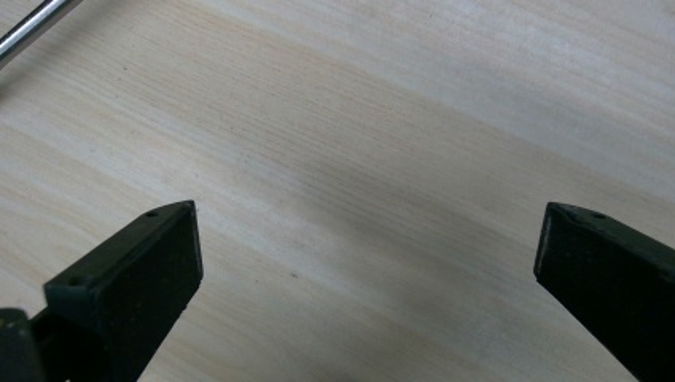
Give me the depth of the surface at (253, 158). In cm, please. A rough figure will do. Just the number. 14
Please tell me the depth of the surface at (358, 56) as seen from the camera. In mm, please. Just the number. 127
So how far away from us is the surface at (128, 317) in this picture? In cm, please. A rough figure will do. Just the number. 6
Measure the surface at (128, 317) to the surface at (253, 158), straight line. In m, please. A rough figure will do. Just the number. 0.09
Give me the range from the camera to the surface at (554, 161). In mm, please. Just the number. 120
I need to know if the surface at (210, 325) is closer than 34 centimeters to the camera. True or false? True.
